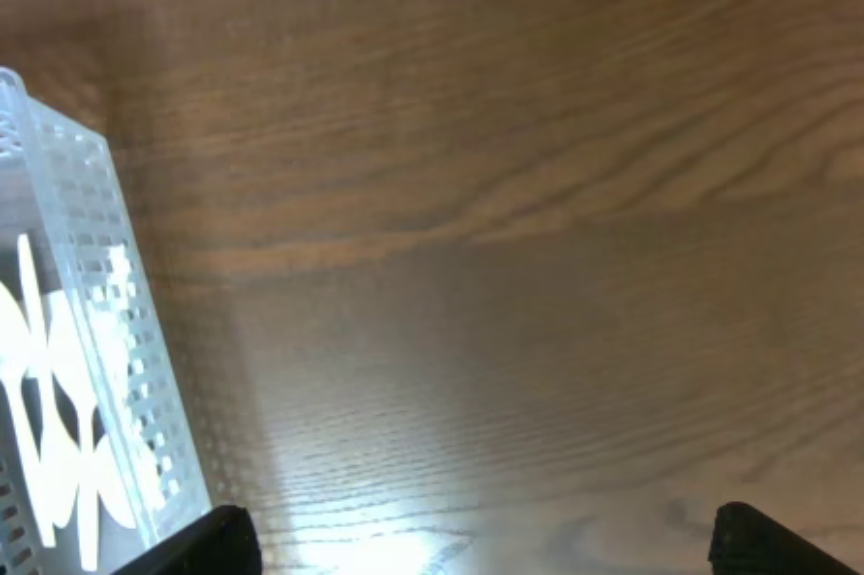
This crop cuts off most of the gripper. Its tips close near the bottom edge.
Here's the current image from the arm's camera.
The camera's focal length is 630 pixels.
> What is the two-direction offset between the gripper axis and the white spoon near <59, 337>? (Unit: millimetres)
238 millimetres left, 84 millimetres down
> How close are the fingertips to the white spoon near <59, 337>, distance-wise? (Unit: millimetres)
353 millimetres
